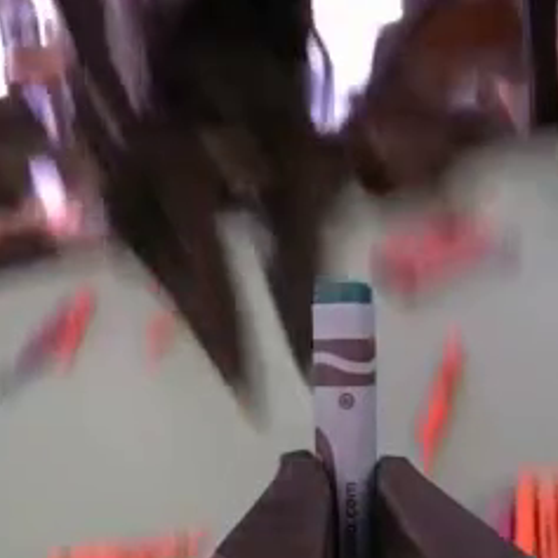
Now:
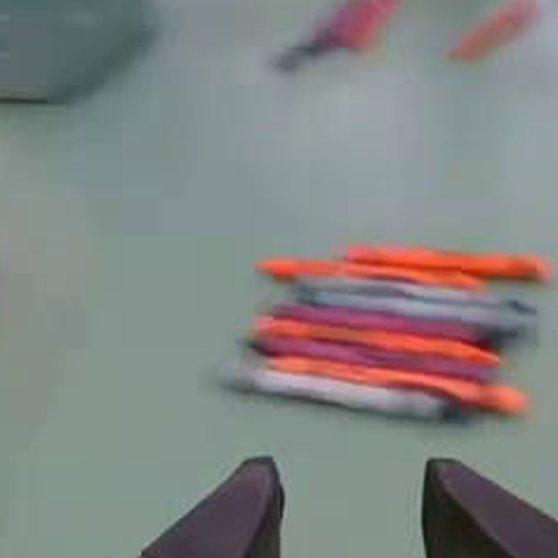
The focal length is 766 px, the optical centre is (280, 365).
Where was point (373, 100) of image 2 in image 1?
[74, 406]
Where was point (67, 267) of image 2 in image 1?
out of view
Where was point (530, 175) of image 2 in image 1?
[195, 454]
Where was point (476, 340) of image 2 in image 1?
out of view
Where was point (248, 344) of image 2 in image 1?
out of view
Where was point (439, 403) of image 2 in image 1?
out of view
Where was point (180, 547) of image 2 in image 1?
on the gripper
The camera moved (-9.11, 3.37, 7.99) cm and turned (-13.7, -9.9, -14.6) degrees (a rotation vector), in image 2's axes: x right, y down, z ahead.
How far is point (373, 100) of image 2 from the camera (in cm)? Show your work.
Same point in image 1: (74, 406)
Lens distortion: small
Without the rotation = (74, 406) rotated by (13.7, 9.9, 14.6) degrees = (227, 188)
Shift in x = 227 - 373 = -146 px
Pixels from centre = 227 - 280 = -53 px
Depth = (focal length * move right - pixels from centre * move ahead) / shift = (766 * (-9.11) - (-53) * 7.99) / (-146) = (-6978.26 - (-423.47)) / (-146) = -6554.79 / (-146) = 44.9 cm
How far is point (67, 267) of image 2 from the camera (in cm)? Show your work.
Same point in image 1: out of view, so can't triangulate
Depth by eye ≈ 36.9 cm
